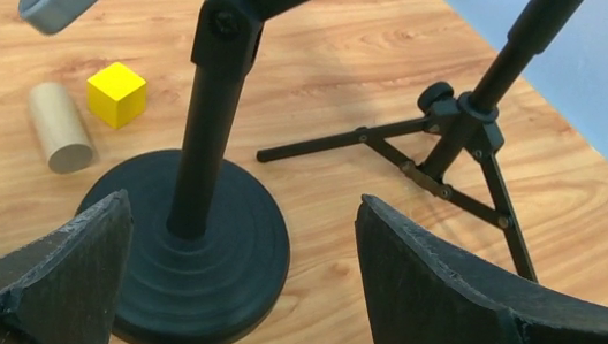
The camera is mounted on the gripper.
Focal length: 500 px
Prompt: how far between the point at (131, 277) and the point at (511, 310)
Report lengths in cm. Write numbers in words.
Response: nineteen centimetres

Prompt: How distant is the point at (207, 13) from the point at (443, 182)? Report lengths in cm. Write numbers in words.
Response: twenty-four centimetres

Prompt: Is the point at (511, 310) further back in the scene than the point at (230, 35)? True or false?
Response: false

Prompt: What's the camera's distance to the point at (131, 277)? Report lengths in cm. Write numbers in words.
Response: twenty-two centimetres

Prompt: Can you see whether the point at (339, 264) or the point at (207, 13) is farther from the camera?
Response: the point at (339, 264)

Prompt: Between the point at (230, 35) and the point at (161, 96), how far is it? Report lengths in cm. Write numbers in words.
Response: nineteen centimetres

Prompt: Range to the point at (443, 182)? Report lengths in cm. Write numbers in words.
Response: thirty-five centimetres

